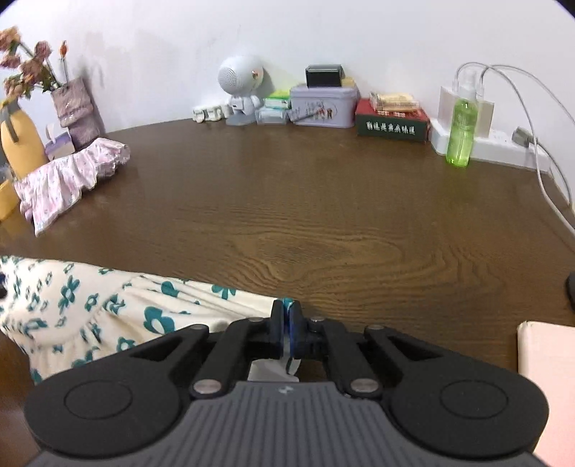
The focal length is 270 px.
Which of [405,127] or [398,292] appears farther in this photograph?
[405,127]

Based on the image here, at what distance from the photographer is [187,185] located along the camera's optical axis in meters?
0.32

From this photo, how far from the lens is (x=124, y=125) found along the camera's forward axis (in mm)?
687

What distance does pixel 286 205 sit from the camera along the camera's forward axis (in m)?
0.27

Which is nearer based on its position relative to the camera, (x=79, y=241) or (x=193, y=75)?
(x=79, y=241)

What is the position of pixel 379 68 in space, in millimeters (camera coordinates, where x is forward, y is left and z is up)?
(358, -152, 292)

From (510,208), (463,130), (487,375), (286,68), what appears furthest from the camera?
(286,68)

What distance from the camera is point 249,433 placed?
4.2 cm

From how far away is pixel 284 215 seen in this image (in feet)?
0.83

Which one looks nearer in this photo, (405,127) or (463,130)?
(463,130)

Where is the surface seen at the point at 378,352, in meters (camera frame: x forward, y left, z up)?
(0.071, -0.027, -0.032)

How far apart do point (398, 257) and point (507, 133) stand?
33.9 centimetres

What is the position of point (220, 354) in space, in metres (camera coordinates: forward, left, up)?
(0.069, 0.019, -0.030)

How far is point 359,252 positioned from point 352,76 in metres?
0.35

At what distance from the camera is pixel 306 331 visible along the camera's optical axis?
0.10 m

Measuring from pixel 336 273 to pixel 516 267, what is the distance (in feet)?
0.54

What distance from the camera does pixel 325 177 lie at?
0.29 meters

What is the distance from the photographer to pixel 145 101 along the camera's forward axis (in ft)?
1.94

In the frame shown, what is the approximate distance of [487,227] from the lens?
208 millimetres

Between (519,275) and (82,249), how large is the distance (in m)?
0.47

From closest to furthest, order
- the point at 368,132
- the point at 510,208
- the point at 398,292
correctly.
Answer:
the point at 398,292 < the point at 510,208 < the point at 368,132

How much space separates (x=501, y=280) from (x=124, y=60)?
890mm

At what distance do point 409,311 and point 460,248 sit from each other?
0.272ft
